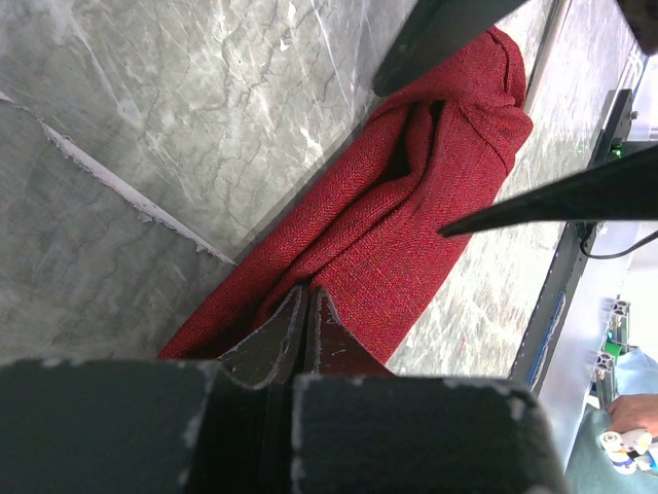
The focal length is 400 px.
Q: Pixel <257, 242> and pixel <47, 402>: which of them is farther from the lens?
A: pixel <257, 242>
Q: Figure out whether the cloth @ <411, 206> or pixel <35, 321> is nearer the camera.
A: pixel <35, 321>
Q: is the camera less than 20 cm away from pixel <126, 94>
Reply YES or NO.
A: YES
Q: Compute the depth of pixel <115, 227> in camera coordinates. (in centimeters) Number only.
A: 10.6
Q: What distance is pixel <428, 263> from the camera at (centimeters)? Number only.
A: 18.1
